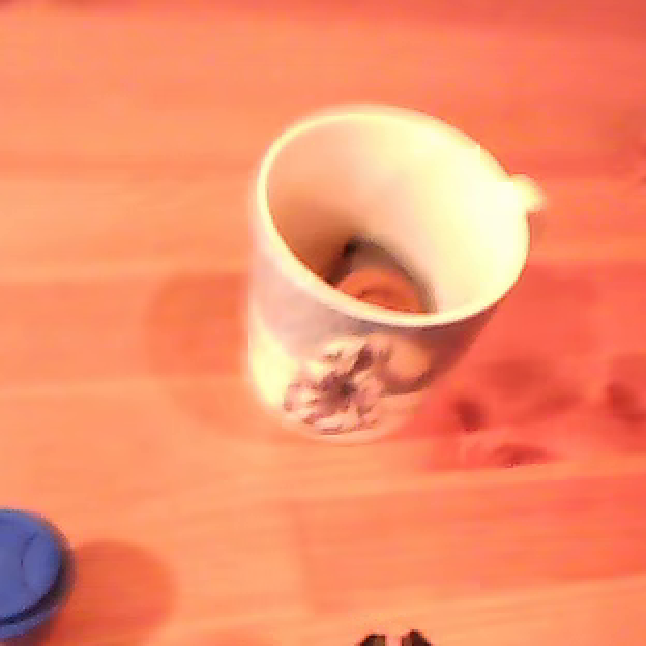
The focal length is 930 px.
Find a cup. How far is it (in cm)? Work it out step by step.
Pixel: (392, 179)
Edge pixels: (262, 400), (452, 129)
Apparent size = √((452 - 262)² + (400 - 129)²) = 331 px
Real size ≈ 10.9 cm
Distance from the camera = focal length · real size / apparent size = 930 · 10.9 / 331 = 30.6 cm
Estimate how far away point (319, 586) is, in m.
0.305
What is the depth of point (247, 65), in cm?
41.0
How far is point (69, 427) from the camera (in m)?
0.312
